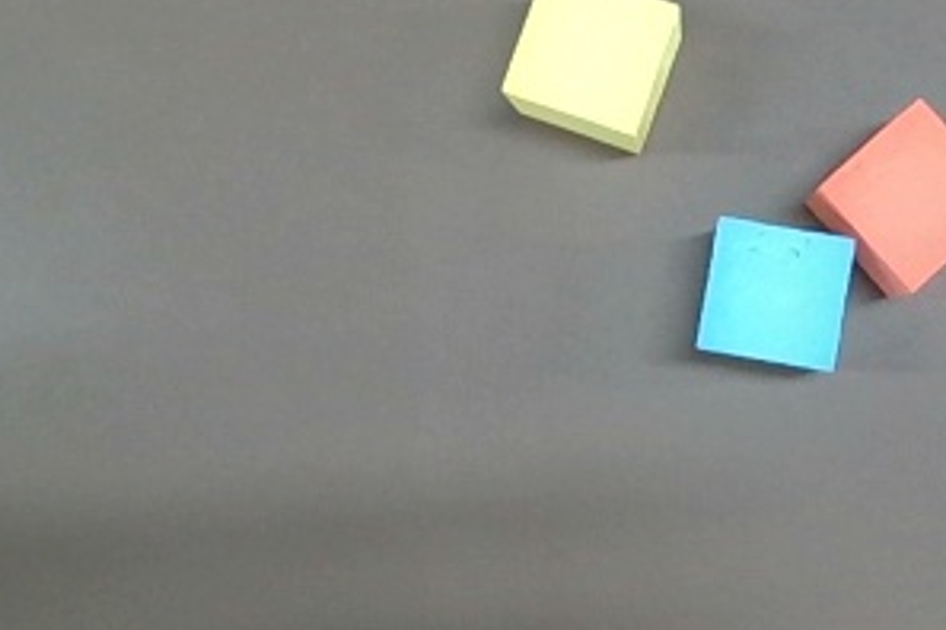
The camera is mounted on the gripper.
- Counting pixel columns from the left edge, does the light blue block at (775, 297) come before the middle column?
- no
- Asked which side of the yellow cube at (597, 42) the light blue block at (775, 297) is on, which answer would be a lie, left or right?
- left
